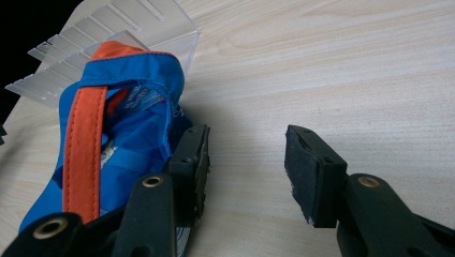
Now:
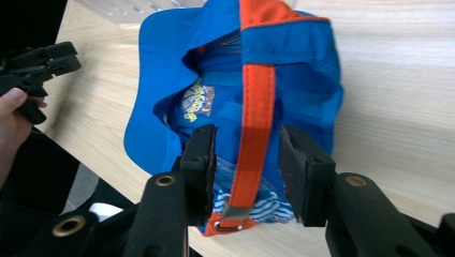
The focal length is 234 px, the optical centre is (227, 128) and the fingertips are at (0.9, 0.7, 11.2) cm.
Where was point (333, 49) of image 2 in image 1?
[167, 73]
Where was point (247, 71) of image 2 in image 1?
[79, 93]
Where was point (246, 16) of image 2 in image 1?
[92, 55]
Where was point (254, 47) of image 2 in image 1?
[92, 75]
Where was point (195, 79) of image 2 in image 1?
[106, 142]
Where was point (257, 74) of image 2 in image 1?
[87, 94]
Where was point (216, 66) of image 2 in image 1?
[126, 127]
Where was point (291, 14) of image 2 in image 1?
[134, 51]
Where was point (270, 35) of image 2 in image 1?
[109, 66]
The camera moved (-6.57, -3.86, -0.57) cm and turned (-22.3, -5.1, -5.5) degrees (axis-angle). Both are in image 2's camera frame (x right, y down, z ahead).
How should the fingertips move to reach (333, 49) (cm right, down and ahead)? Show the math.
Same point in image 1: (167, 73)
Lens distortion: small
With the camera's turn undone = (167, 73) rotated by (22.3, 5.1, 5.5) degrees = (191, -43)
Parallax in x = 191 - 333 = -142 px
Pixels from centre = 191 - 227 = -36 px
Depth = (focal length * move right - pixels from centre * move ahead) / parallax = (234 * (-6.57) - (-36) * (-0.57)) / (-142) = (-1537.38 - 20.52) / (-142) = -1557.9 / (-142) = 11.0 cm
Right of the camera = (x - centre x) * depth / focal length = (333 - 227) * 11.0 / 234 = 5.0 cm
Down from the camera = (y - centre y) * depth / focal length = (49 - 128) * 11.0 / 234 = -3.7 cm
Offset = (right, down, depth) - fingertips = (5.0, -3.7, 11.0) - (0.9, 0.7, 11.2) = (4.1, -4.4, -0.2) cm
Between the fingers? no
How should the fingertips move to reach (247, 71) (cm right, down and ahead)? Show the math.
Same point in image 1: (79, 93)
Lens distortion: small
With the camera's turn undone = (79, 93) rotated by (22.3, 5.1, 5.5) degrees = (95, -22)
Parallax in x = 95 - 247 = -152 px
Pixels from centre = 95 - 227 = -132 px
Depth = (focal length * move right - pixels from centre * move ahead) / parallax = (234 * (-6.57) - (-132) * (-0.57)) / (-152) = (-1537.38 - 75.24) / (-152) = -1612.62 / (-152) = 10.6 cm
Right of the camera = (x - centre x) * depth / focal length = (247 - 227) * 10.6 / 234 = 0.9 cm
Down from the camera = (y - centre y) * depth / focal length = (71 - 128) * 10.6 / 234 = -2.6 cm
Offset = (right, down, depth) - fingertips = (0.9, -2.6, 10.6) - (0.9, 0.7, 11.2) = (0.0, -3.3, -0.6) cm
Between the fingers? no
